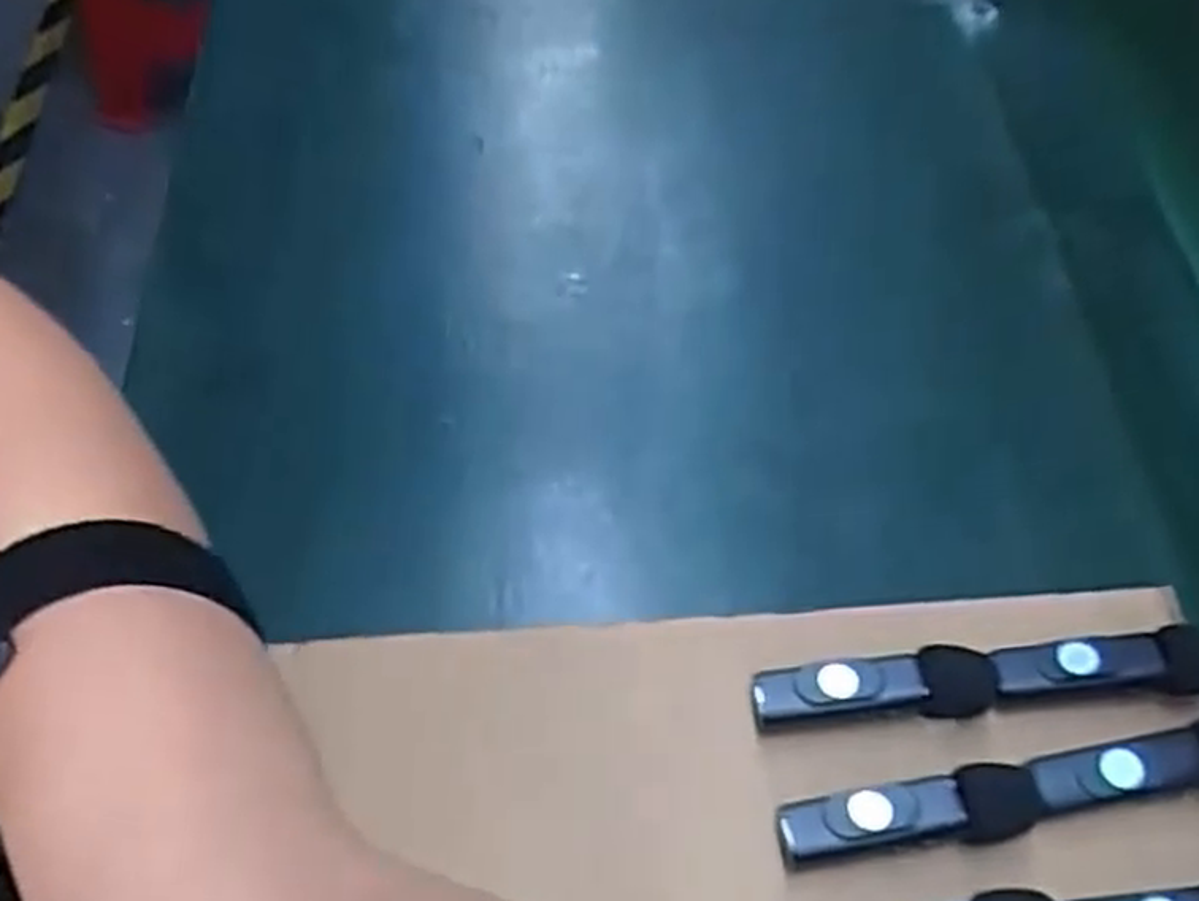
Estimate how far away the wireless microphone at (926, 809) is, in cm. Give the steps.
Edges: (777, 828), (1041, 796)
Physical span across the line of sight ~ 6.7 cm
Apparent span = sqrt((1041 - 777)**2 + (828 - 796)**2) = 266 px
Focal length ~ 1180 px
Depth = focal length * physical span / apparent span = 1180 * 6.7 / 266 = 29.7 cm
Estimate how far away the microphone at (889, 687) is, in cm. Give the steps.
Edges: (750, 693), (999, 678)
Physical span across the line of sight ~ 6.7 cm
Apparent span = sqrt((999 - 750)**2 + (693 - 678)**2) = 249 px
Depth = focal length * physical span / apparent span = 1180 * 6.7 / 249 = 31.8 cm
